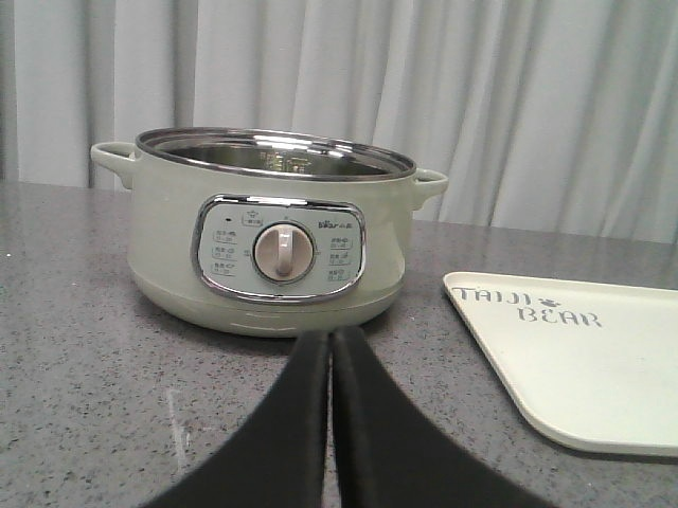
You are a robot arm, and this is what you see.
How wide is the round off-white dial near (283,249) from the gripper's point of view?
(1) 1.9 cm (2) 3.9 cm
-> 2
How far does the pot near (267,233) sit from the round off-white dial near (283,249)?
-> 1.6 cm
